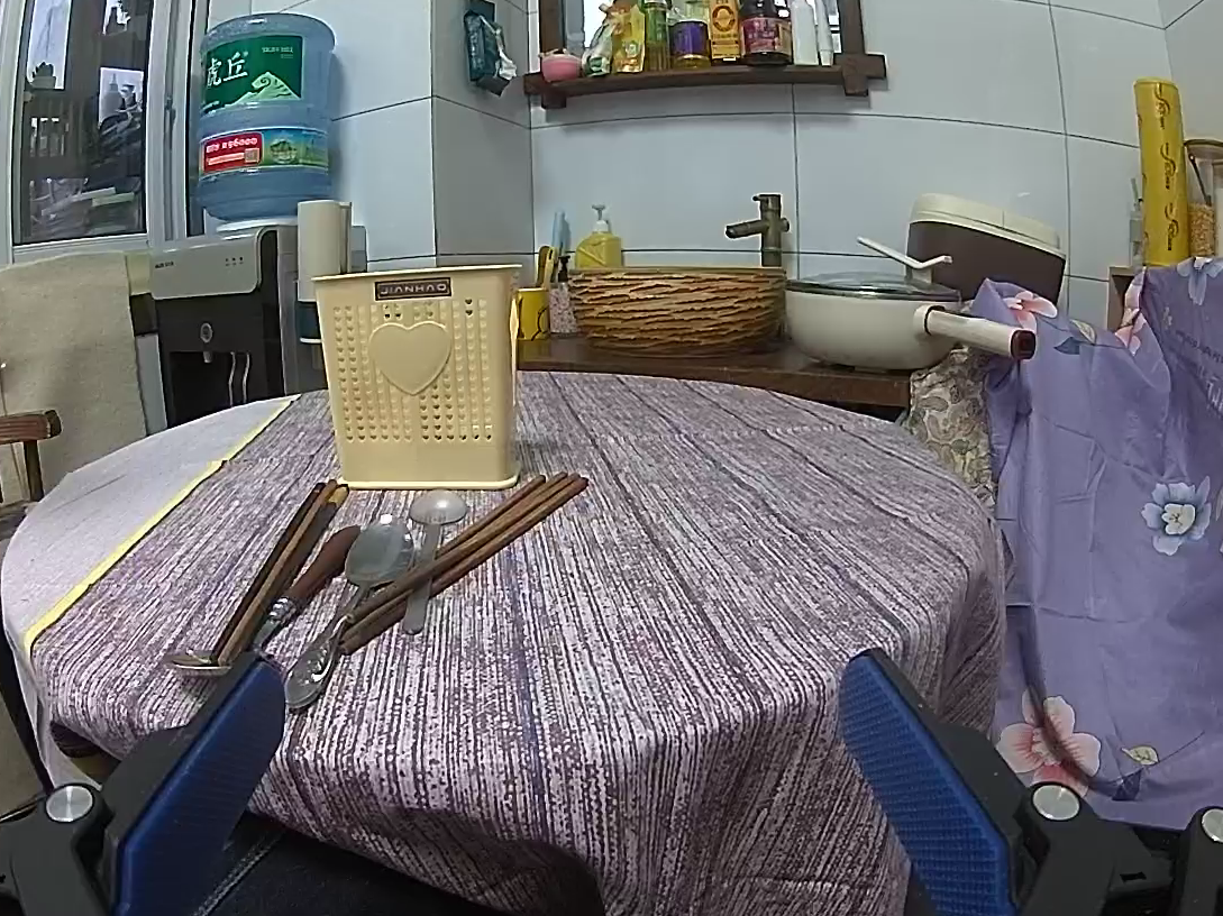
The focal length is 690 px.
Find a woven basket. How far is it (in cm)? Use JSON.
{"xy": [642, 310], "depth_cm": 103.7}
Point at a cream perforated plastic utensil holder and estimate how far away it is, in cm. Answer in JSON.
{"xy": [418, 350], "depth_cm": 45.6}
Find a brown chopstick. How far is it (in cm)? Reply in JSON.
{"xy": [542, 497], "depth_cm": 44.8}
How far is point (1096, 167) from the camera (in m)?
0.991
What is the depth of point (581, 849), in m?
0.204
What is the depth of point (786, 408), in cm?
71.9
